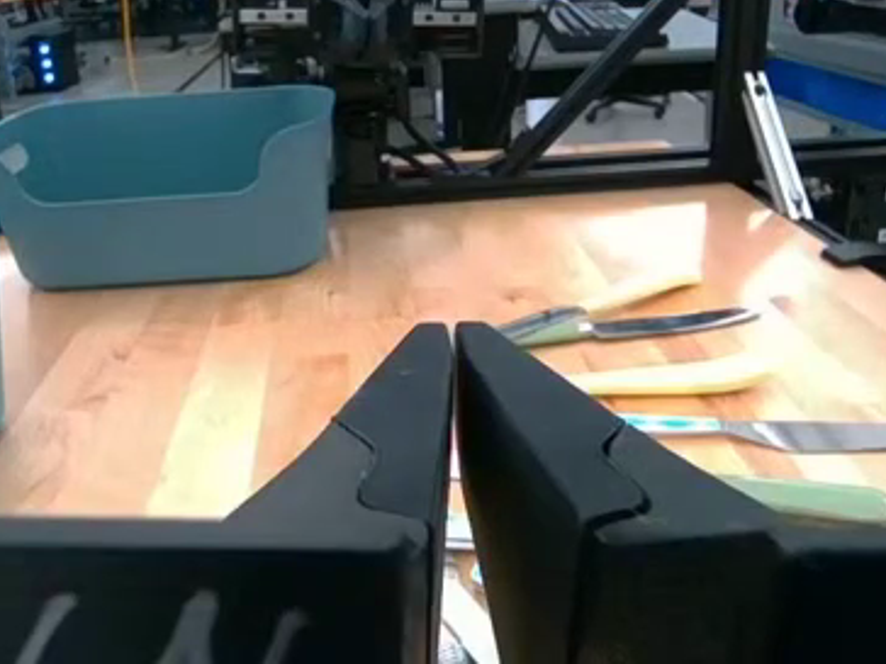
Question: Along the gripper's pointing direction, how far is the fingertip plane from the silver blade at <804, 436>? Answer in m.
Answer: 0.24 metres.

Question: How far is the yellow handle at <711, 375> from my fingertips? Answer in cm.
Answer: 38 centimetres.

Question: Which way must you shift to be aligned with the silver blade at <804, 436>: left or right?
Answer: Right.

